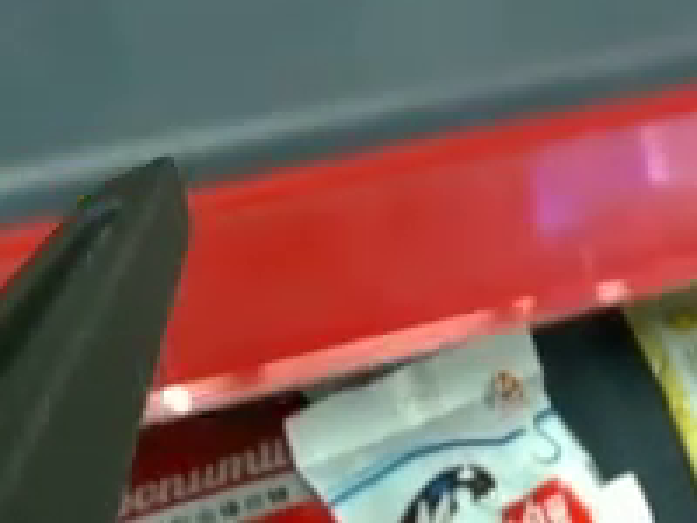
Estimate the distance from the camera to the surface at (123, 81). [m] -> Approx. 0.235 metres.
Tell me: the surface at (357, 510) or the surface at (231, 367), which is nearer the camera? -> The surface at (231, 367).
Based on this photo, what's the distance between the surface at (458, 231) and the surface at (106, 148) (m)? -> Approx. 0.066 metres.
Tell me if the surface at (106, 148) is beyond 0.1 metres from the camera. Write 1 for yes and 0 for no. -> 1
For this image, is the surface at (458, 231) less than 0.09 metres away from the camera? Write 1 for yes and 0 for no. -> 0
